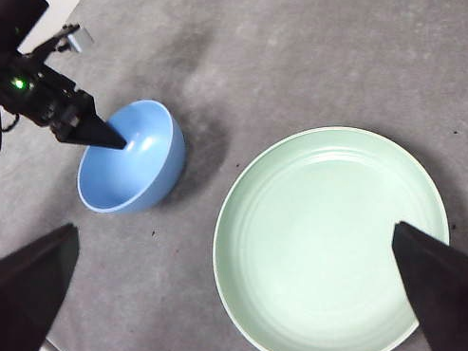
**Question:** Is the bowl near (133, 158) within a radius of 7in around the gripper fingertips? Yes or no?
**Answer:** no

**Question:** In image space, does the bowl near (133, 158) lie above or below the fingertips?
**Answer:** above

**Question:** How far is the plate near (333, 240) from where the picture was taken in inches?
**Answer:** roughly 14.3in

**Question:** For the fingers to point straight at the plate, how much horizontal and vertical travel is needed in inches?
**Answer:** right: 3.3in, down: 5.7in

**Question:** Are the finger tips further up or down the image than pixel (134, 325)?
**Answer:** up

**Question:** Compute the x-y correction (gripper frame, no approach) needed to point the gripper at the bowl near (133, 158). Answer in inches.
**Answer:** left: 4.9in, down: 5.7in

